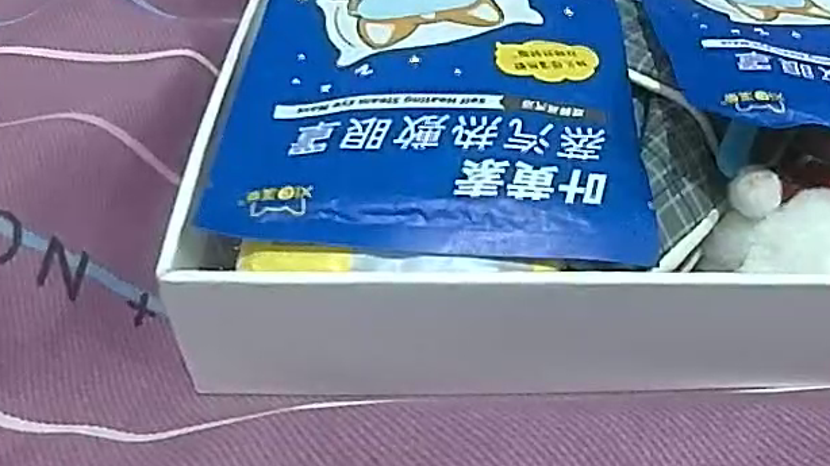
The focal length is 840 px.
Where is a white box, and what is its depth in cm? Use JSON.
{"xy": [563, 327], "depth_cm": 16.9}
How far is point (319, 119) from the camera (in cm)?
18.8
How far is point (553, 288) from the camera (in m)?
0.16
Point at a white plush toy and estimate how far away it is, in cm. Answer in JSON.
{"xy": [811, 223], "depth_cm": 19.0}
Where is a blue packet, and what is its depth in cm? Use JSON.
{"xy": [427, 95], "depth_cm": 19.2}
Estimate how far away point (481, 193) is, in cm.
17.6
